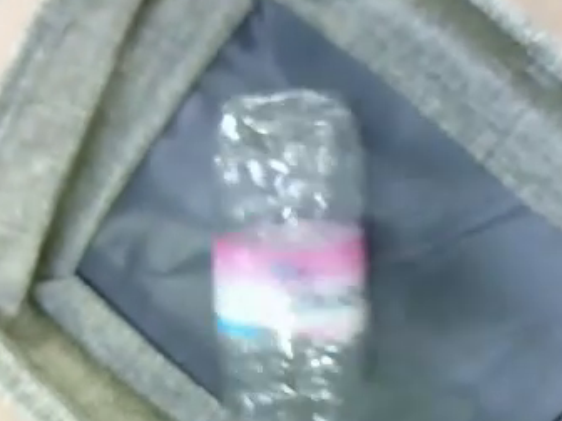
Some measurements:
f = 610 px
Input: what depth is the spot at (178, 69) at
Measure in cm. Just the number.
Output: 26.0
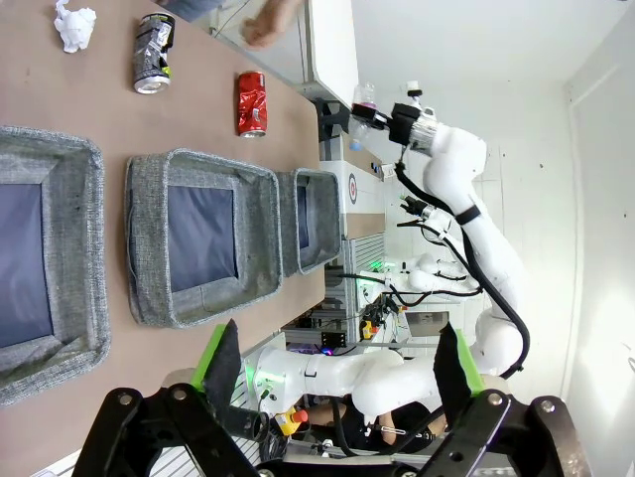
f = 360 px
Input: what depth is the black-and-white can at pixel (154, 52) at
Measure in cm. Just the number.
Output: 39.6
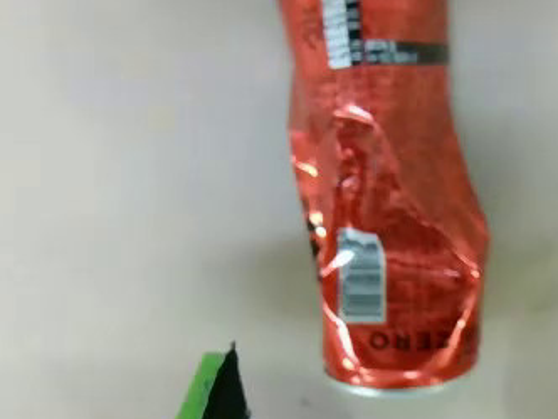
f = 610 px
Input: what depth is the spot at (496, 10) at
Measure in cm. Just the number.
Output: 18.8
